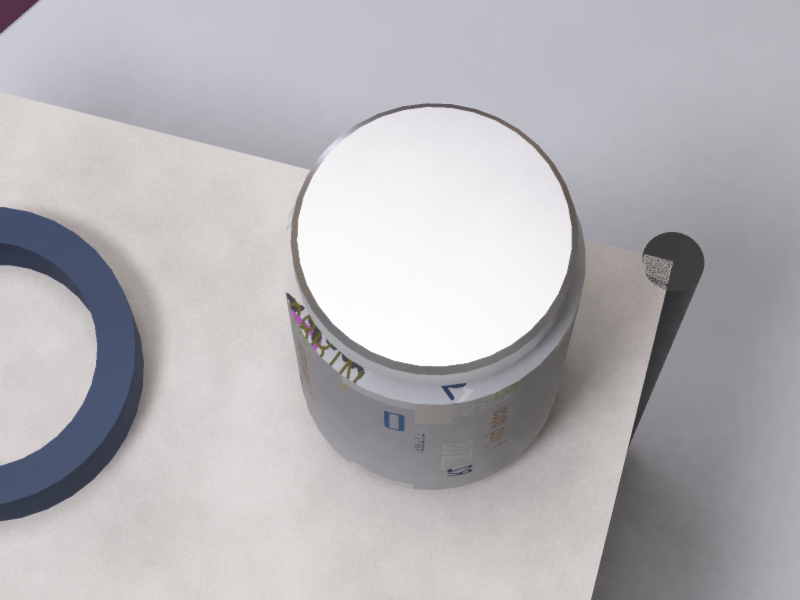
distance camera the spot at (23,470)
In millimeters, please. 677 mm
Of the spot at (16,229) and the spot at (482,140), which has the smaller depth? The spot at (482,140)
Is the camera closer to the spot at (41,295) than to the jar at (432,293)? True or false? False
